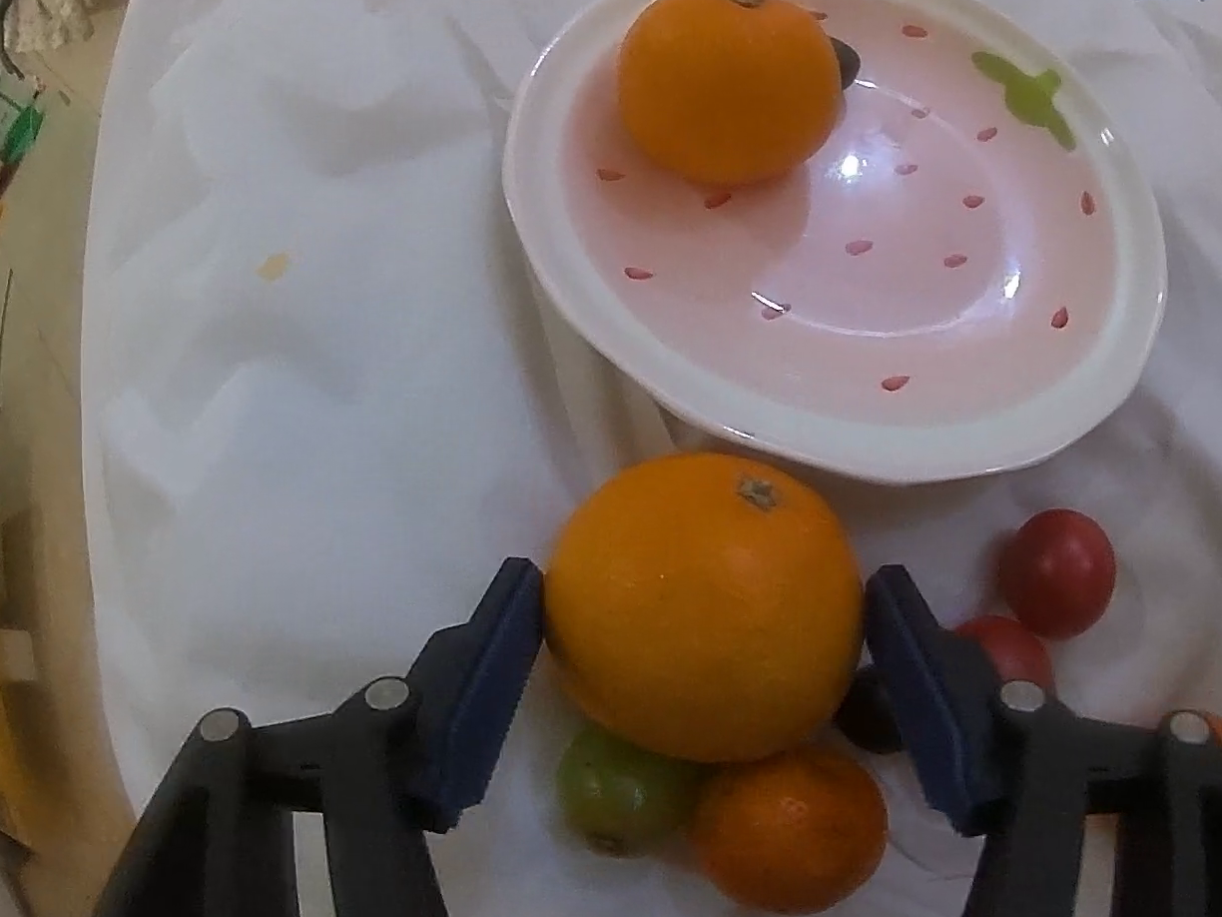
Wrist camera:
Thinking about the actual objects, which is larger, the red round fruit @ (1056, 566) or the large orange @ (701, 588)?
the large orange
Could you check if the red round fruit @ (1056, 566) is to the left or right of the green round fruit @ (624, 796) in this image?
right
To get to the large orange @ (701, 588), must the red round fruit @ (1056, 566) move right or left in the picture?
left
